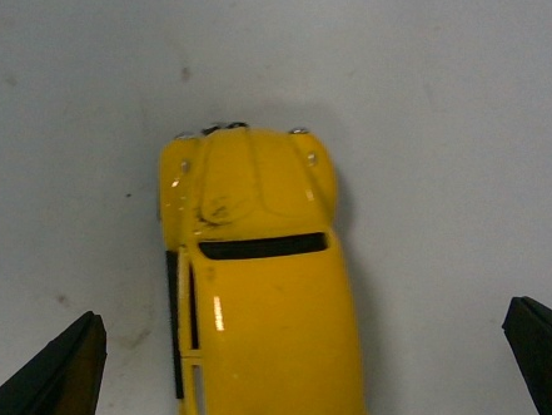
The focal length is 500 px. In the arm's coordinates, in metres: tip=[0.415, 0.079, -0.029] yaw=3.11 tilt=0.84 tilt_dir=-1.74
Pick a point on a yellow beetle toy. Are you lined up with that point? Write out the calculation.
Yellow beetle toy: at (263, 336)
Spot straight below the gripper: (280, 317)
Error right in the picture ≈ -0.004 m
Error up in the picture ≈ -0.004 m
Picture right, in the arm's axes = (cos(yaw), sin(yaw)) = (cos(3.11), sin(3.11)) = (-1.000, 0.032)
Picture up, in the arm's axes = (-sin(yaw), cos(yaw)) = (-0.032, -1.000)
Move = error right × picture right + error up × picture up = -0.004 × (-1.000, 0.032) + (-0.004) × (-0.032, -1.000) = (0.004, 0.004) m
New position = tip + move = (0.415, 0.079) + (0.004, 0.004) = (0.419, 0.083) m
Distance to move = √(0.004² + 0.004²) = 0.006 m
Lined up (within 0.02 m)? 0.006 < 0.02, so yes
